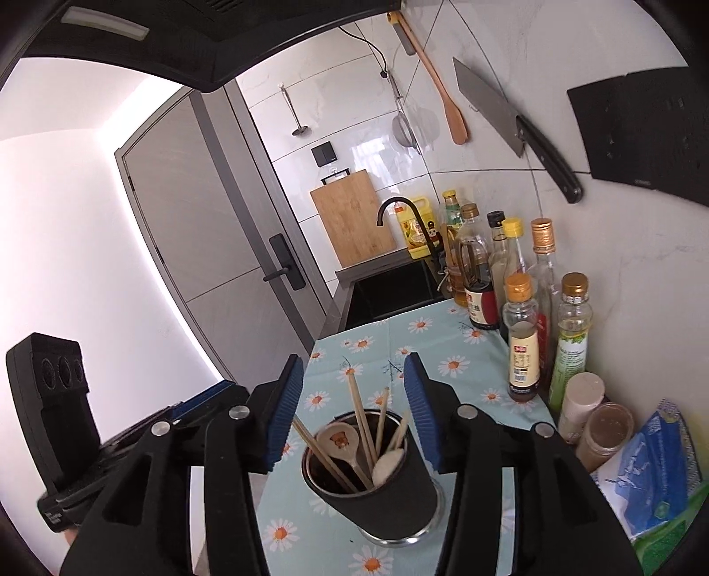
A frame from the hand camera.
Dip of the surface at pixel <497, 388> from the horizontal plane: 0 deg
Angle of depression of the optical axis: 19 deg
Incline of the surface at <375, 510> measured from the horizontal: 89 deg
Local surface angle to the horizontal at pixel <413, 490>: 90 deg
